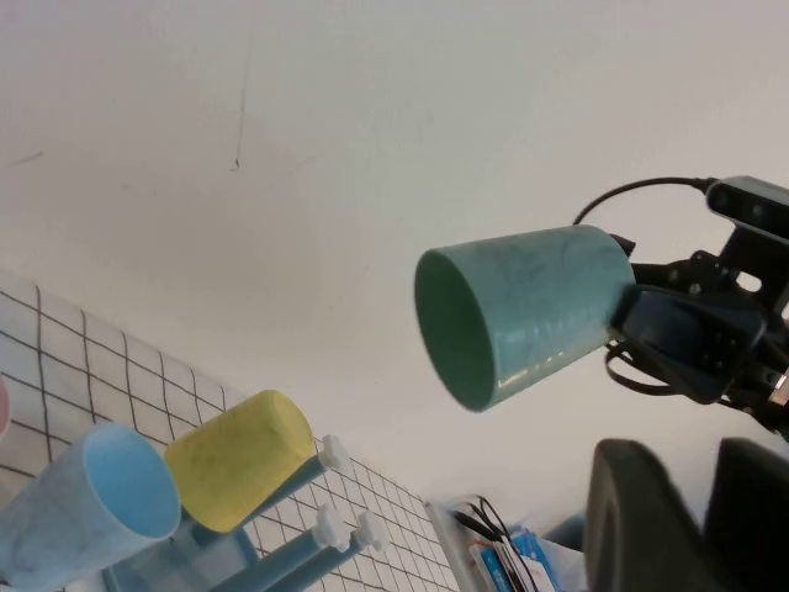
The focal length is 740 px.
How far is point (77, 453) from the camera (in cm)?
41.1
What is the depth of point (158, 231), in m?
0.634
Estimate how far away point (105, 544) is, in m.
0.398
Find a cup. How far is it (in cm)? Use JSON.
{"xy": [107, 523], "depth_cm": 39.3}
